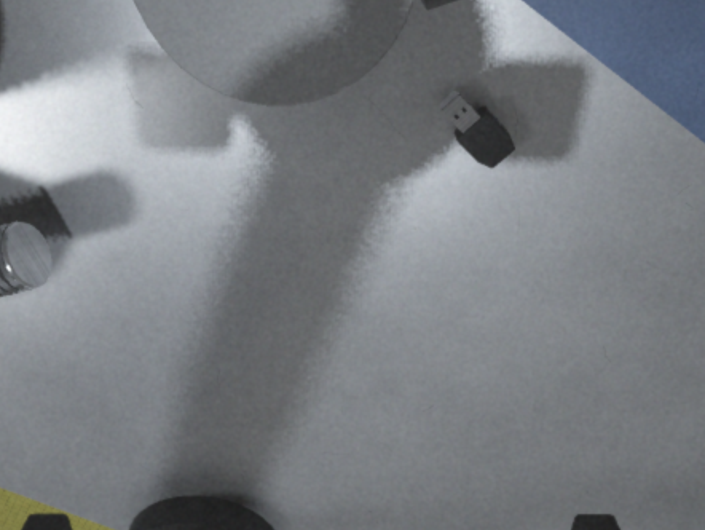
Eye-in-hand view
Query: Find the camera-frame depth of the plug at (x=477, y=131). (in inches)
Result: About 8.5 inches.
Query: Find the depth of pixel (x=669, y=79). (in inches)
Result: About 8.5 inches.
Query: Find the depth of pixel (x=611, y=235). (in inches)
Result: About 9.8 inches.
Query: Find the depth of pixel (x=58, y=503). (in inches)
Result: About 13.4 inches.
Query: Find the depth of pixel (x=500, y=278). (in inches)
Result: About 10.2 inches.
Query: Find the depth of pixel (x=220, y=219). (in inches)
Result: About 9.7 inches.
